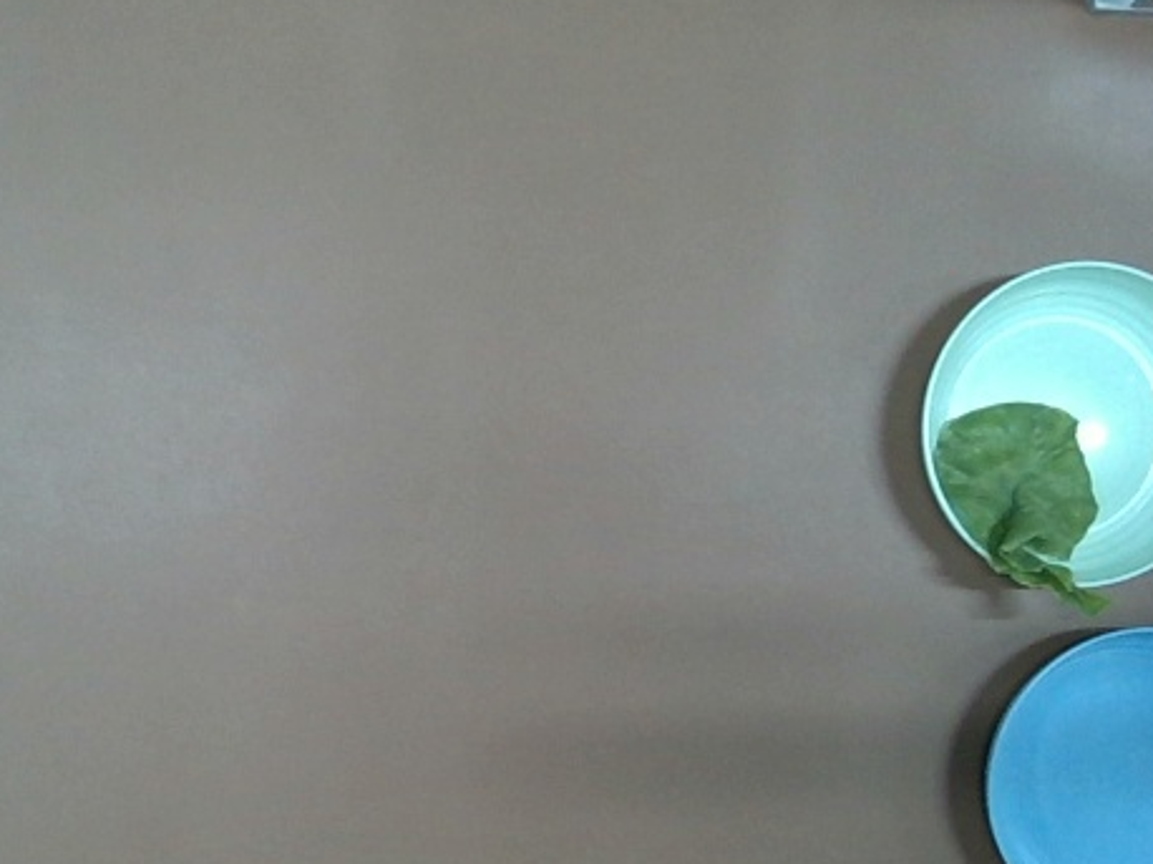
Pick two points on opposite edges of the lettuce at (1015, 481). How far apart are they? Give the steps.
Real span ≈ 11.7 cm
Edges: (996, 407), (1043, 587)
Apparent span = √((1043 - 996)² + (587 - 407)²) = 186 px
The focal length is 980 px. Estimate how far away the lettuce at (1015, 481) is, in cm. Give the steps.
Distance = focal length × real span / apparent span = 980 × 11.7 / 186 = 61.6 cm
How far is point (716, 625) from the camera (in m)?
0.617
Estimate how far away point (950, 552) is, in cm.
61.9
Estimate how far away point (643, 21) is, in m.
0.599
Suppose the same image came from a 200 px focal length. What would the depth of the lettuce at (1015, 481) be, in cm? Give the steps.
Distance = focal length × real span / apparent span = 200 × 11.7 / 186 = 12.6 cm
